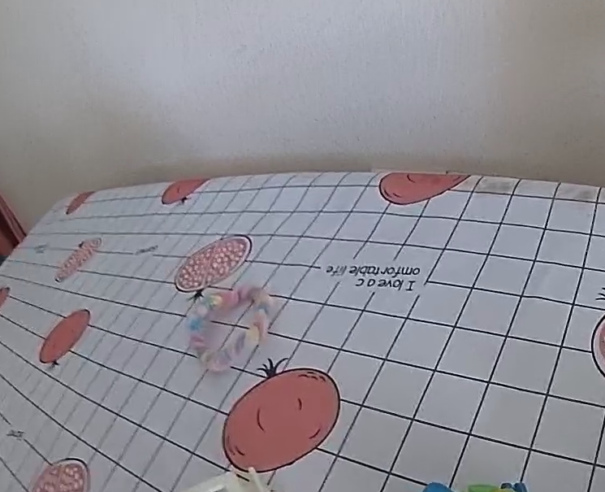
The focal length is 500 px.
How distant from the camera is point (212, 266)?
1.282 feet

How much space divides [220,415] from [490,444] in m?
0.150

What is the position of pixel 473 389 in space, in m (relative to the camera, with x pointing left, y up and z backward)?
(-0.077, -0.065, -0.211)

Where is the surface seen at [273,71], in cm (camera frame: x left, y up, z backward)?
(3.7, 17.2, -47.5)

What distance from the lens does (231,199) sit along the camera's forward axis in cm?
46.1

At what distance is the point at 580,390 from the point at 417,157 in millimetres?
294

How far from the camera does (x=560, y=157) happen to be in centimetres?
35.3

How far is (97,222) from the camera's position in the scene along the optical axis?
1.974 feet

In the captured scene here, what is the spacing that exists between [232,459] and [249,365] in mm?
61

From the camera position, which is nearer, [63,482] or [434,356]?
[434,356]

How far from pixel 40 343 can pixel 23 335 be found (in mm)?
54

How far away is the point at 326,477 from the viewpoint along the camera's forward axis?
0.687 ft

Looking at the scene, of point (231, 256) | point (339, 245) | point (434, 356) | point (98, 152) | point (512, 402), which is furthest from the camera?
point (98, 152)

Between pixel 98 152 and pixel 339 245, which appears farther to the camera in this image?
pixel 98 152

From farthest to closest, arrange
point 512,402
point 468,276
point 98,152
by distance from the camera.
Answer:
point 98,152 > point 468,276 > point 512,402

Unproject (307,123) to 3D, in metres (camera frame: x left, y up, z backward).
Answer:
(0.000, 0.122, -0.491)

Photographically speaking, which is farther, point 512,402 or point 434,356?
point 434,356

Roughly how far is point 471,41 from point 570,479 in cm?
30.9

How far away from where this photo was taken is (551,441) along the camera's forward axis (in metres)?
0.175

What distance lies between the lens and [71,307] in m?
0.459

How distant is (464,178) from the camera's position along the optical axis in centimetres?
33.9

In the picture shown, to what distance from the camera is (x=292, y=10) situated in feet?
1.369

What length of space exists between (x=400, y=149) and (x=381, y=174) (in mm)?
77
